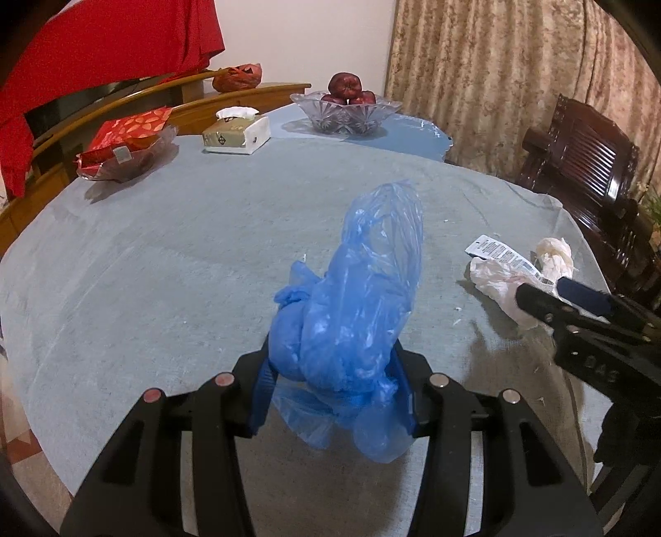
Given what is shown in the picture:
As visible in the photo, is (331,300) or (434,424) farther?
(331,300)

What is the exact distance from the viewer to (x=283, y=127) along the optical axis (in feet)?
1.864

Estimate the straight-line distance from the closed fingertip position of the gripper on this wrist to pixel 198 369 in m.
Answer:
0.097

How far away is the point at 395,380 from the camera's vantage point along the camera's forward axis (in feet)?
0.280

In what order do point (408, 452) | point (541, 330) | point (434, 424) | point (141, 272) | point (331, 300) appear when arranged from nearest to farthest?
point (434, 424) → point (331, 300) → point (408, 452) → point (541, 330) → point (141, 272)

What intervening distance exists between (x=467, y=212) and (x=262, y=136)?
0.391m

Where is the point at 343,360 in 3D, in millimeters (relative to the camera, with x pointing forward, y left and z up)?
(80, -3, -29)

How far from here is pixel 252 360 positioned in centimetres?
8.6

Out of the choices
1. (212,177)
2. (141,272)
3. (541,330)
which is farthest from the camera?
(212,177)

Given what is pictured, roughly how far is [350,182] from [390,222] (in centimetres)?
24.7

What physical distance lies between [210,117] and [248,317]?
44.98 inches

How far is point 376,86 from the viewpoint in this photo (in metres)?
1.904

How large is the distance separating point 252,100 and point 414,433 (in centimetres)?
134.5

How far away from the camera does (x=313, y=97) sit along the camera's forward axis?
20.72 inches

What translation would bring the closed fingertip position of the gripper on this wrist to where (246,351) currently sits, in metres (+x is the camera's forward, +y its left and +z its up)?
(0.028, 0.058, -0.019)

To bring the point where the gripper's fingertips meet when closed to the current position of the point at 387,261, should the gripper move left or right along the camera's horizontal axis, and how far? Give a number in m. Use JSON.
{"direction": "right", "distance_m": 0.023}

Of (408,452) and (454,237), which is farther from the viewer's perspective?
(454,237)

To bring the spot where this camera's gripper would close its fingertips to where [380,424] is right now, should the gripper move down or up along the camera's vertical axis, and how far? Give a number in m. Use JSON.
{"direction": "down", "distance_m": 0.025}

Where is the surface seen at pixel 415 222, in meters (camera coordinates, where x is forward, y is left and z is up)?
(0.109, -0.037, 0.022)

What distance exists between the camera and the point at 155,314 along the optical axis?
172 mm

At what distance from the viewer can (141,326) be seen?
162mm

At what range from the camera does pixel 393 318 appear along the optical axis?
0.093 m

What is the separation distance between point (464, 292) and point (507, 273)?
0.145ft

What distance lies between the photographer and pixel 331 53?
4.662 feet

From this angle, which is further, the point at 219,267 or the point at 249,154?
the point at 249,154

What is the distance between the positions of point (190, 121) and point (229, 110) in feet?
2.286

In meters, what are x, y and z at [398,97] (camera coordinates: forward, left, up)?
(1.935, -0.621, 1.642)
